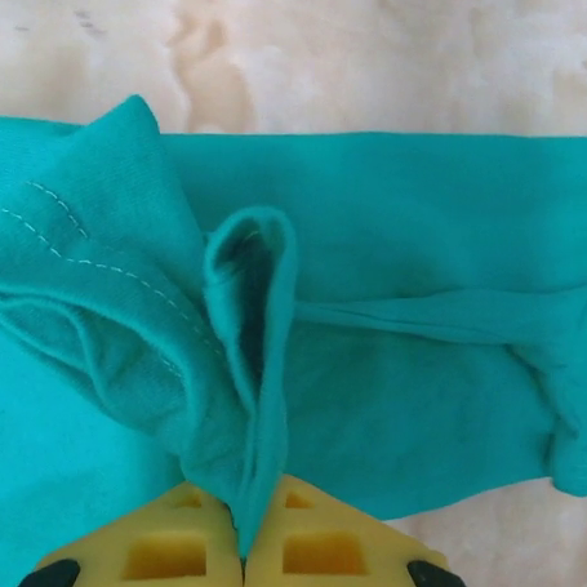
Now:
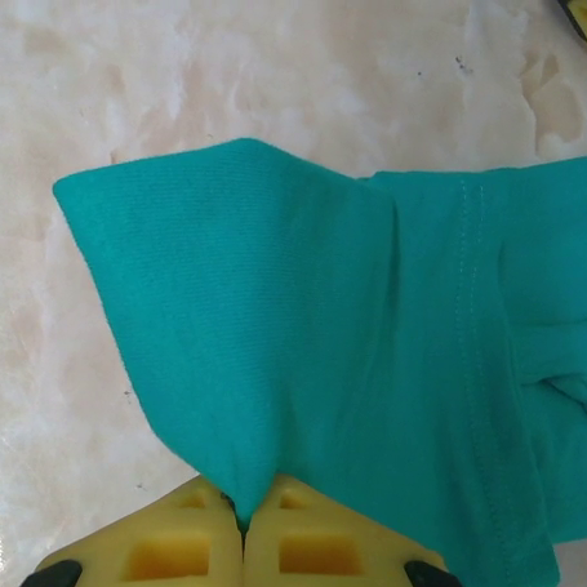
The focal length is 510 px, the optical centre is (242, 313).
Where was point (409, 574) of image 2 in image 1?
on the gripper
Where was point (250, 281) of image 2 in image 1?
moved
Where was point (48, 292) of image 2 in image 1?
out of view
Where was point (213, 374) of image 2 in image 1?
moved
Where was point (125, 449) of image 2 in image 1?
out of view
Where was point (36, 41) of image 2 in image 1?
out of view
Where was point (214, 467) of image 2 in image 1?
moved
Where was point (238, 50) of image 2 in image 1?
out of view
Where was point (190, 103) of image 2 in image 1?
out of view
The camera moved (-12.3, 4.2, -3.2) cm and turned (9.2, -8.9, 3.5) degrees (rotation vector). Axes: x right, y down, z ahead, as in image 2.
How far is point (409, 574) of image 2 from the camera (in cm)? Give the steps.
Match in image 1: it moves with the camera, so can't triangulate
Estimated depth: about 6.0 cm
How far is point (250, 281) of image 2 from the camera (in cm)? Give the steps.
Match in image 1: it moved, so can't triangulate
Estimated depth: about 8.0 cm
